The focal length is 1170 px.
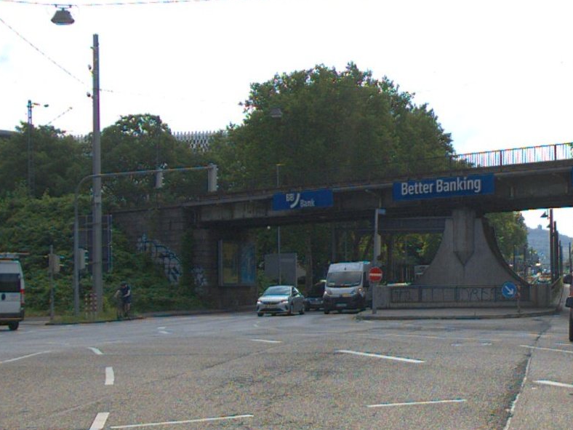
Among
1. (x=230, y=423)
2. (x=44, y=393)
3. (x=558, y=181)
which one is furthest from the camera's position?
(x=558, y=181)

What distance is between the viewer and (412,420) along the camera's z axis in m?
12.5

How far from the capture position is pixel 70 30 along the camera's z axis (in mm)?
31539

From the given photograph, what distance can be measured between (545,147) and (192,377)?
1566 inches

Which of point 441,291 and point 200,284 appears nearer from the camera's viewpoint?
point 441,291

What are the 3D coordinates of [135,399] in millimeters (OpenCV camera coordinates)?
(-1874, 2199, 14864)

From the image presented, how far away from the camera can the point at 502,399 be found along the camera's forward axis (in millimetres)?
14297

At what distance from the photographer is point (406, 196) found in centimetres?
6097

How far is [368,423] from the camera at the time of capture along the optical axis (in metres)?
12.4

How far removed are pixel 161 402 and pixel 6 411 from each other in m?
1.79

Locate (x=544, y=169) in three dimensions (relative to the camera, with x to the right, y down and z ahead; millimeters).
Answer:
(12080, -2035, 54374)

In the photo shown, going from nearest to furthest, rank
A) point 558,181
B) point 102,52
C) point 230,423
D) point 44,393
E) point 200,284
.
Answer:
point 230,423 < point 44,393 < point 558,181 < point 102,52 < point 200,284

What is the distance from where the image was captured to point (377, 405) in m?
13.9

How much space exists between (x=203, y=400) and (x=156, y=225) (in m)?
63.1

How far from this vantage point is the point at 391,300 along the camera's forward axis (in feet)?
189

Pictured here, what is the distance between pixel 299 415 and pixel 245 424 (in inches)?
30.8

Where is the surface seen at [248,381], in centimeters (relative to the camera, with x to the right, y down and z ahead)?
(-54, 225, 1665)

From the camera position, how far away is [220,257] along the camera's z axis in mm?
75817

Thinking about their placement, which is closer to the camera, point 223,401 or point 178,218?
point 223,401

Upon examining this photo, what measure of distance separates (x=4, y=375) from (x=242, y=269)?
60.1 metres

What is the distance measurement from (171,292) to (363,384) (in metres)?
58.4

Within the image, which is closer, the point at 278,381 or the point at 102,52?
the point at 278,381

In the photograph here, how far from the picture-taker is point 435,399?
564 inches
